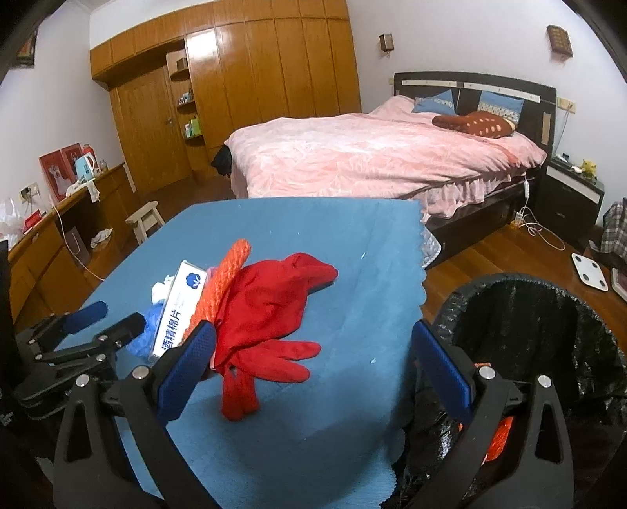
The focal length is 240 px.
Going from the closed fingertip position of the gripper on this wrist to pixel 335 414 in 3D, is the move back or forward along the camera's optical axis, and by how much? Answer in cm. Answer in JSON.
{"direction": "forward", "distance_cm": 4.0}

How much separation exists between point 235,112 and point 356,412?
3.22 m

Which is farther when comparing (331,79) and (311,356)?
(331,79)

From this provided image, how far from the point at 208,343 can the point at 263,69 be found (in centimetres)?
333.4

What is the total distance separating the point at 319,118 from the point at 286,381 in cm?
201.9

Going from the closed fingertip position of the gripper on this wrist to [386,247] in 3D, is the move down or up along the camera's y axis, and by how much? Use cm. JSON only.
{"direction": "up", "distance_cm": 5.1}

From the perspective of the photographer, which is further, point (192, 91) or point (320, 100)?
point (320, 100)

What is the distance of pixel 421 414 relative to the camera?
0.13m

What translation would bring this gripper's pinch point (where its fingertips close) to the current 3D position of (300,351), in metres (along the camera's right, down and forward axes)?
(-0.014, 0.053, 0.086)

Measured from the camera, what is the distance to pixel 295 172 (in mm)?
664

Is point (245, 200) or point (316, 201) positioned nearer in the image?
point (316, 201)

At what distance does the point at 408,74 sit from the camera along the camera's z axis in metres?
1.99

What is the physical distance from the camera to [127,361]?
217 millimetres

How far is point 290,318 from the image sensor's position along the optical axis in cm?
23.3

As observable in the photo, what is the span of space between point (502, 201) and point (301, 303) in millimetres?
1335

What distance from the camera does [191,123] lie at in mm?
2454

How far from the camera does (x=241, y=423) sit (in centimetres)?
16.6

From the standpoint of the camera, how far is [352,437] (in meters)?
0.15

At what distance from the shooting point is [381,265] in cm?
31.2

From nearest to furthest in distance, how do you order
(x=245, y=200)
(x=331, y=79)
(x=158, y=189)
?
(x=245, y=200), (x=331, y=79), (x=158, y=189)

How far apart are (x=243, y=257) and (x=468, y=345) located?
0.28 metres

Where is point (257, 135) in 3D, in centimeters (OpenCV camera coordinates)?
(-33.7, -71.7, 126.3)

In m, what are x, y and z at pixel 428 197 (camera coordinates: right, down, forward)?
(0.411, -0.217, 0.782)

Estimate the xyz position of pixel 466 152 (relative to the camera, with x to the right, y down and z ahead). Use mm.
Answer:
(639, -442, 794)

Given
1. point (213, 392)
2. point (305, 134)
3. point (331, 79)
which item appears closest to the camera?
point (213, 392)

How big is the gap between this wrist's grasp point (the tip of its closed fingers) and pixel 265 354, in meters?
0.10

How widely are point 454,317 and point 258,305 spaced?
0.18 metres
